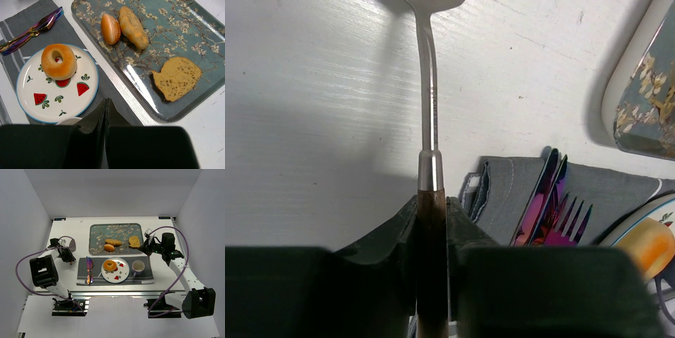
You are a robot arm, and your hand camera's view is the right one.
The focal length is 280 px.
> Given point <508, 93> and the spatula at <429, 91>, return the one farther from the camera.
Point <508, 93>.
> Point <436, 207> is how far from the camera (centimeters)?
11.2 centimetres.
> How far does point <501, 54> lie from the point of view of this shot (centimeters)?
13.8 centimetres.
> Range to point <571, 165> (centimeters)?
20.7 centimetres.
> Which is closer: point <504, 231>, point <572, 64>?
Point <572, 64>.
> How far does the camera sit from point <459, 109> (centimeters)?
14.4 centimetres.
